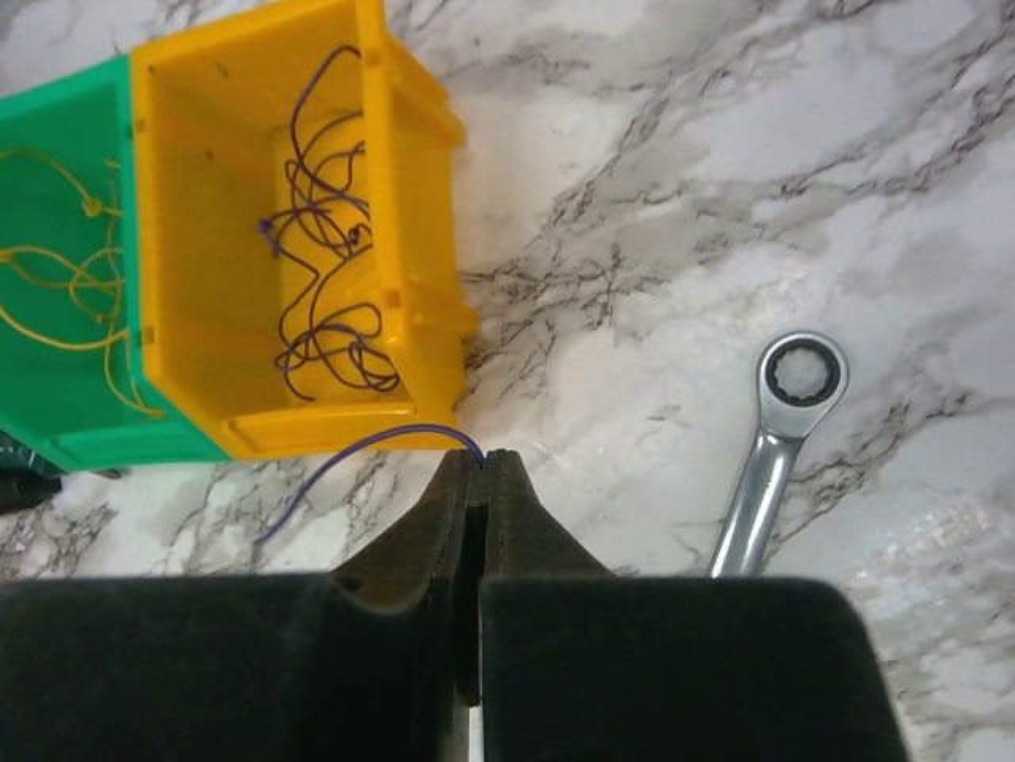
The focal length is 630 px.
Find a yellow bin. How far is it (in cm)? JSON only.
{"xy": [219, 86], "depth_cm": 27.1}
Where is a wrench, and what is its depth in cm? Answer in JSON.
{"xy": [787, 416], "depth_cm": 23.6}
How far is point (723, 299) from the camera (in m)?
0.25
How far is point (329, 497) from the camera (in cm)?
31.7
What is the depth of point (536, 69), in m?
0.28
